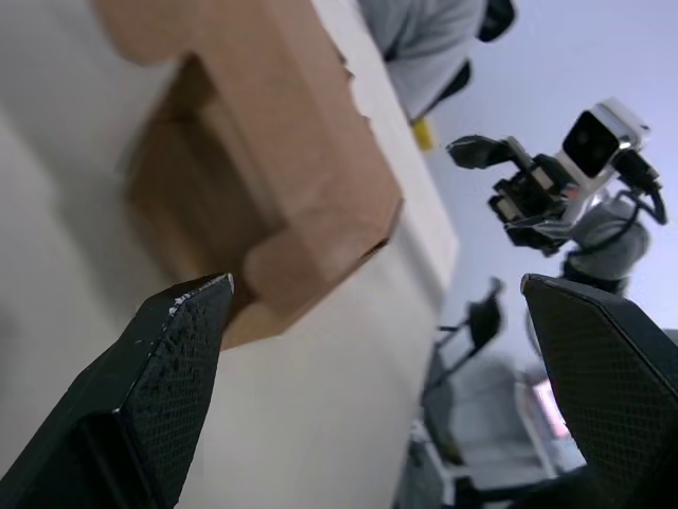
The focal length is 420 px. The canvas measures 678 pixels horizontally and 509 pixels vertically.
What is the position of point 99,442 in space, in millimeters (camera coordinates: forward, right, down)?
(55, -32, 26)

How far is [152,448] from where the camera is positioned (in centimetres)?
6.1

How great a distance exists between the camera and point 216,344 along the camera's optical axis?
9.2cm

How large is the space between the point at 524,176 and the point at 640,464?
0.322 metres

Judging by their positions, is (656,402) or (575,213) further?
(575,213)

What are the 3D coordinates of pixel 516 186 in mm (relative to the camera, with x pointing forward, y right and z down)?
(354, 150, -56)

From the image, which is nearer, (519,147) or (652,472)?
(652,472)

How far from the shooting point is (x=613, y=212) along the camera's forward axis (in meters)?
0.390

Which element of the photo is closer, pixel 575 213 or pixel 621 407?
pixel 621 407

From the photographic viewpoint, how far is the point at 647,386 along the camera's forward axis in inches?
2.37

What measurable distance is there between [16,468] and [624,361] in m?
0.087

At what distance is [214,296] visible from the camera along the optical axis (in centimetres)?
9.0

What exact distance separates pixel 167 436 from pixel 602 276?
0.469m

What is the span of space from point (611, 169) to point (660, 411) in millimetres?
313

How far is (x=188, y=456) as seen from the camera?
0.074 m

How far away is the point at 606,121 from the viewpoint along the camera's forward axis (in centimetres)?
30.9

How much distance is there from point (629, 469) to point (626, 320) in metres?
0.023

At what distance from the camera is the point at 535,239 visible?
1.213 ft

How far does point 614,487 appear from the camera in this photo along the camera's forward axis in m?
0.068

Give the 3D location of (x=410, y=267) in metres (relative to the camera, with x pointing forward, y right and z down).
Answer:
(0.490, 0.082, 0.019)

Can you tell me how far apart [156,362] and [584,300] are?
0.075m
